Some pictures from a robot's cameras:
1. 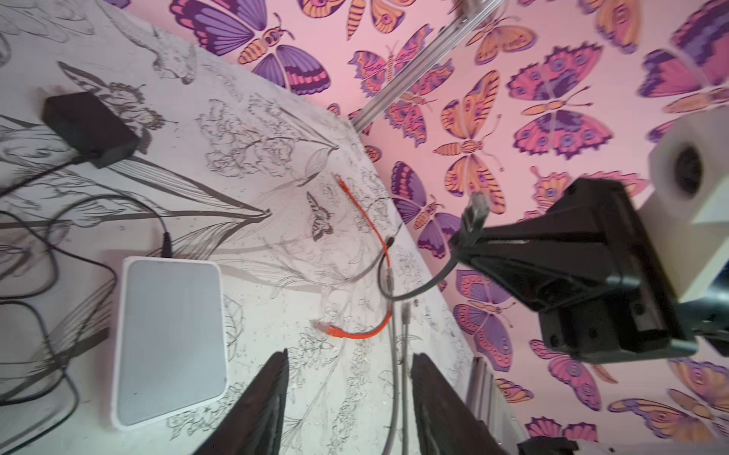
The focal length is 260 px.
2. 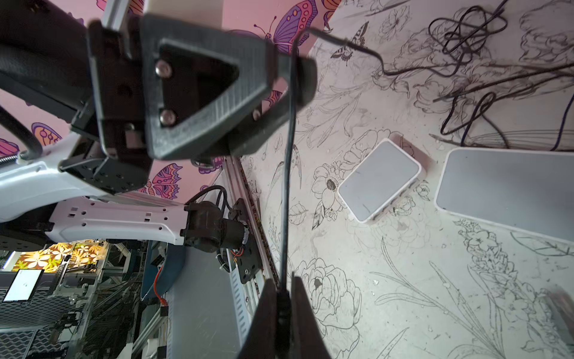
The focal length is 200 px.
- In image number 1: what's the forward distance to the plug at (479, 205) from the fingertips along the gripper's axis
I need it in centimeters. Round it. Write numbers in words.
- Six centimetres.
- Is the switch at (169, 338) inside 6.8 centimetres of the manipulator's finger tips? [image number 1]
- No.
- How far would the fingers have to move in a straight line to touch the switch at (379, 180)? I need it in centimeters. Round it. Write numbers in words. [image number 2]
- Twenty-three centimetres.
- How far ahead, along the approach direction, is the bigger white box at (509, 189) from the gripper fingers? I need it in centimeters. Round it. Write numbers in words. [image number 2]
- Ten centimetres.
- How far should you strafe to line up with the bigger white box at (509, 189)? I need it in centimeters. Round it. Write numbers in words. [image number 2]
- Right by twenty-one centimetres.
